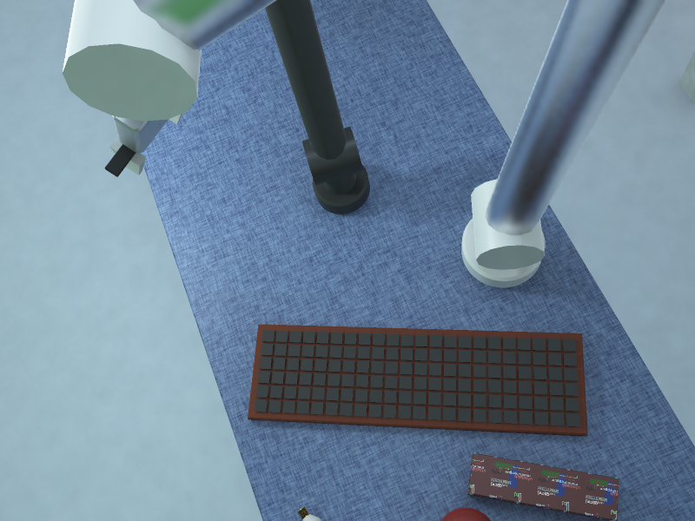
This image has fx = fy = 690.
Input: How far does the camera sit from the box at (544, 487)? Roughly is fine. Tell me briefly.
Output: Seen from the camera, the box at (544, 487) lies at a depth of 0.81 m.
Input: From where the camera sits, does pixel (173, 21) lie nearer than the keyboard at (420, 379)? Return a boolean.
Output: true
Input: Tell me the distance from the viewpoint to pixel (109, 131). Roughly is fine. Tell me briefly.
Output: The z-distance from the camera to pixel (109, 131) is 2.23 m.
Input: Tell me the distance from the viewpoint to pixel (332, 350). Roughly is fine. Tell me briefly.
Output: The depth of pixel (332, 350) is 0.93 m.
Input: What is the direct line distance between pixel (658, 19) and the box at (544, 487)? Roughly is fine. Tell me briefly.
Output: Between pixel (658, 19) and the box at (544, 487), the distance is 1.79 m.
